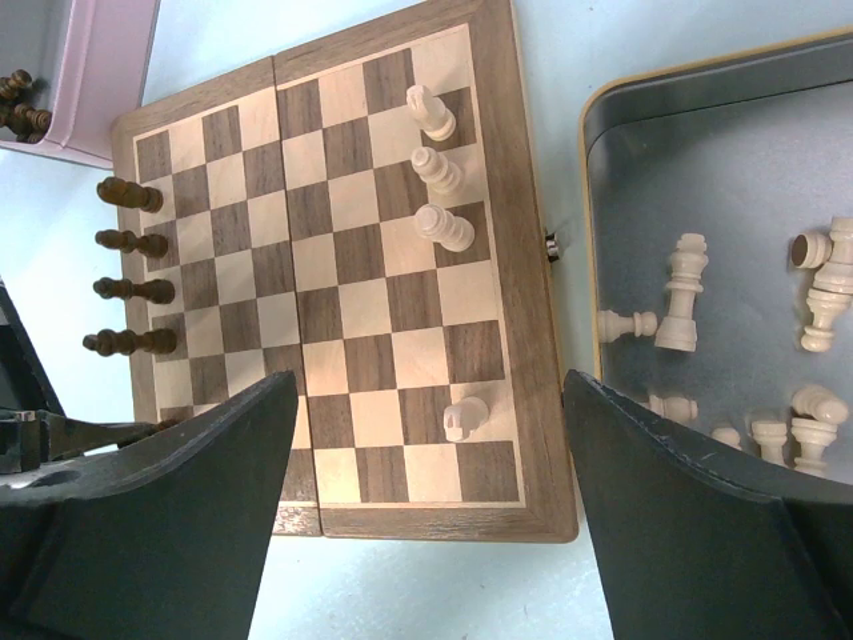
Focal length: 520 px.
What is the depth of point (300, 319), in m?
0.301
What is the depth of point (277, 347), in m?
0.307
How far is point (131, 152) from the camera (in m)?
0.352
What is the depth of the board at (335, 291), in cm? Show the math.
Real size ≈ 26.5 cm
Edge pixels: (310, 73), (364, 536)
Size in pixels = √((364 - 310)² + (536 - 73)²) = 466 px
Depth = focal length · real size / size in pixels = 520 · 26.5 / 466 = 29.6 cm
